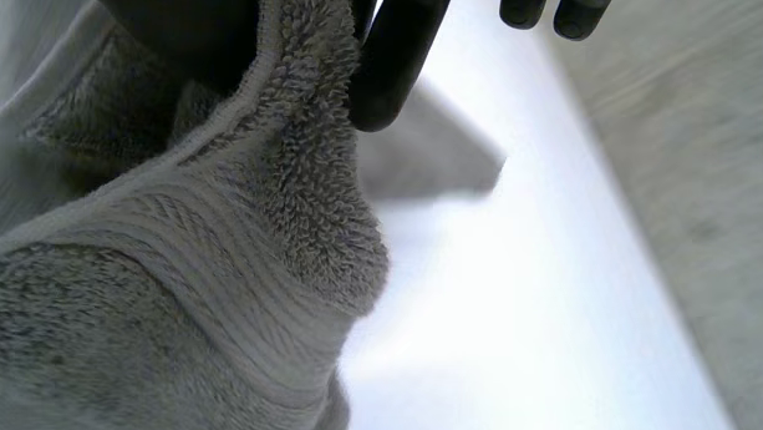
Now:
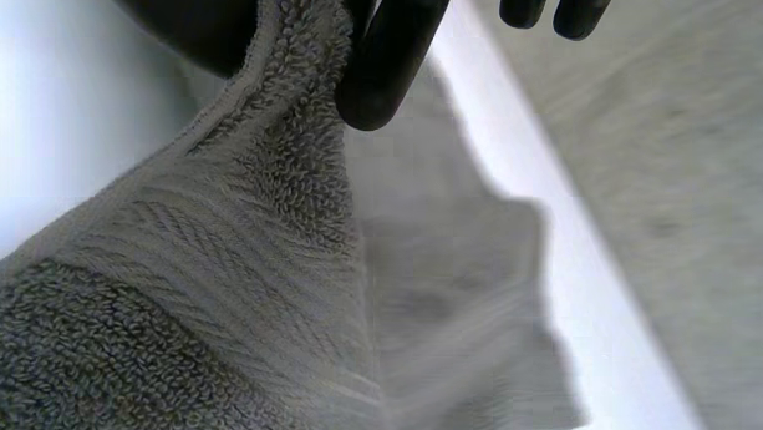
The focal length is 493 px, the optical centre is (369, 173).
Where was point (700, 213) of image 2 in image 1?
[743, 219]
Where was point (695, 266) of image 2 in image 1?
[733, 269]
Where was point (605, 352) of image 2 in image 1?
[639, 351]
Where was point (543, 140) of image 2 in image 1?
[588, 136]
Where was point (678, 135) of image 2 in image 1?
[727, 140]
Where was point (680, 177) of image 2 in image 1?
[725, 182]
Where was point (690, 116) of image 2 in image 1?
[741, 122]
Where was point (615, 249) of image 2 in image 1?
[654, 247]
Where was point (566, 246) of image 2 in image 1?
[607, 248]
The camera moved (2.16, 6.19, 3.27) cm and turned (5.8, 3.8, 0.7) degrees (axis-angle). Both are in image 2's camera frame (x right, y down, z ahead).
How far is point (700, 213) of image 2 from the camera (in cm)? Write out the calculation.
Match in image 1: (743, 219)
Lens distortion: small
Without the rotation = (743, 219) rotated by (-5.8, -3.8, -0.7) degrees = (699, 262)
Shift in y = 262 - 213 = 49 px
Pixels from centre = 262 - 173 = 89 px
Depth = (focal length · move down - pixels from centre · move ahead) / shift = (493 · 6.19 - 89 · 3.27) / 49 = (3051.67 - 291.03) / 49 = 2760.64 / 49 = 56.3 cm
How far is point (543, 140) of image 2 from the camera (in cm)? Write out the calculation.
Match in image 1: (588, 136)
Lens distortion: small
Without the rotation = (588, 136) rotated by (-5.8, -3.8, -0.7) degrees = (549, 184)
Shift in y = 184 - 140 = 44 px
Pixels from centre = 184 - 173 = 11 px
Depth = (focal length · move down - pixels from centre · move ahead) / shift = (493 · 6.19 - 11 · 3.27) / 44 = (3051.67 - 35.97) / 44 = 3015.7 / 44 = 68.5 cm
